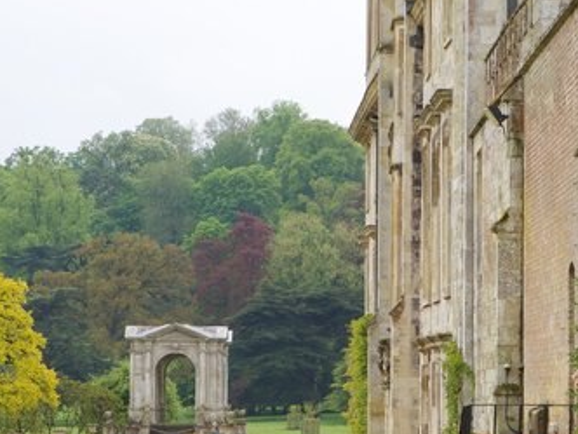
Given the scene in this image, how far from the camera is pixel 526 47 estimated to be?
82.4ft

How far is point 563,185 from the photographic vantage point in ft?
74.0

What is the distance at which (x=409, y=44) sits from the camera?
37.9 metres

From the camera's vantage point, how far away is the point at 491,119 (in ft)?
90.5

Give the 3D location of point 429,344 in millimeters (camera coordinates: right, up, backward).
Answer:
(2444, -2218, -33648)

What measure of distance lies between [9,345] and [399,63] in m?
36.3

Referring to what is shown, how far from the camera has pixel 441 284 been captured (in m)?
32.8

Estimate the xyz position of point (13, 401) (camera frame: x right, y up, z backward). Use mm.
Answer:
(-10146, -6807, -72077)

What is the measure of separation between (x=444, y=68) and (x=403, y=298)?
6.55m

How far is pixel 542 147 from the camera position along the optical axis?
79.5ft

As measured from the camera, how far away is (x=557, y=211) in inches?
903

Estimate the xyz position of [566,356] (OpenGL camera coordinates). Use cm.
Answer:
(316, -159, -2188)

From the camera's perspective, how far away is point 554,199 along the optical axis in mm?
23218

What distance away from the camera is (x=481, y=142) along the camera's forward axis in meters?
28.9

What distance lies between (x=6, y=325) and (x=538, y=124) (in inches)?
1994
